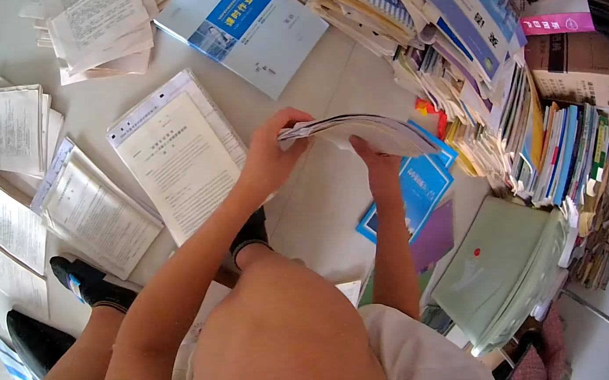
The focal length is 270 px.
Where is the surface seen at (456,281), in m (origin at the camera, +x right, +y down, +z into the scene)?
(0.545, 0.332, 0.809)

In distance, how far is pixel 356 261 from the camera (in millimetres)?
722

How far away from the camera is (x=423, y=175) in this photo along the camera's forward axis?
0.716m

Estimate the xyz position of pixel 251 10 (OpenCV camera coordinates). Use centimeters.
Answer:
(-9.6, -35.6, 44.2)

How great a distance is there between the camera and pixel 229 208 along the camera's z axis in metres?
0.337

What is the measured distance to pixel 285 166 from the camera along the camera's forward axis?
379mm

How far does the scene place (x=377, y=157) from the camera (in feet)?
1.467

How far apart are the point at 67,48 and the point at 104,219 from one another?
372mm

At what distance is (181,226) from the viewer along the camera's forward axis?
473 millimetres

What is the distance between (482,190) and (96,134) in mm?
1159

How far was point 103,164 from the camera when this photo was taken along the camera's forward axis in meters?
0.433

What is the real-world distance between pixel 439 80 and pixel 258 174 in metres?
0.471

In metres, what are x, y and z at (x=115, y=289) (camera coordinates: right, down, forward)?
(-0.457, 0.265, 0.516)

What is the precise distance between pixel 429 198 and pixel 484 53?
0.455 metres

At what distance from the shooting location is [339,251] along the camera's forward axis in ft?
2.273

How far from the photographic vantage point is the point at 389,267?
0.465m

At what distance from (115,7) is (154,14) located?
0.085 meters

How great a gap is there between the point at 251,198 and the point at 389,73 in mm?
469
